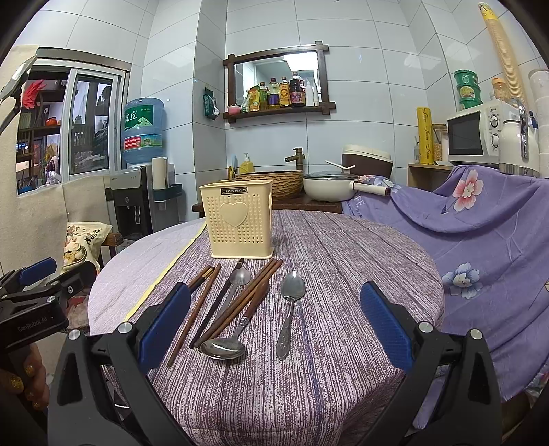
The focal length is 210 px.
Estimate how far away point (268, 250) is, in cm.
43.0
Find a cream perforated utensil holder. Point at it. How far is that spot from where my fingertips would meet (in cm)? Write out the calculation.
Where the fingertips would meet: at (276, 279), depth ≈ 12.9 cm
Cream perforated utensil holder: at (237, 209), depth ≈ 40.3 cm
Forward = object depth - fingertip depth = 40.3 - 12.9 = 27.4 cm
Right of the fingertips ≈ -7.2 cm
Down from the fingertips ≈ -5.9 cm
Straight-line distance = √(forward² + right² + down²) = √(27.4² + (-7.2)² + (-5.9)²) = 28.9 cm
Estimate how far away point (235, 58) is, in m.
1.216
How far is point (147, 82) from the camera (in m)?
1.057
